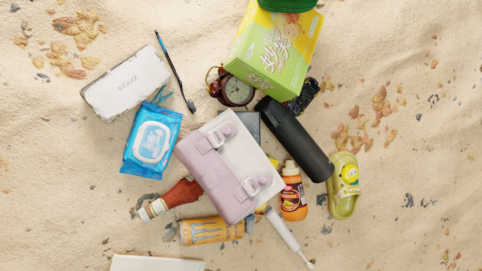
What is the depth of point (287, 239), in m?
0.868
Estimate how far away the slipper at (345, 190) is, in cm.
88.4
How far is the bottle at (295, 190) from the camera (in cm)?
84.2
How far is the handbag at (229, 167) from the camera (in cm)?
70.3
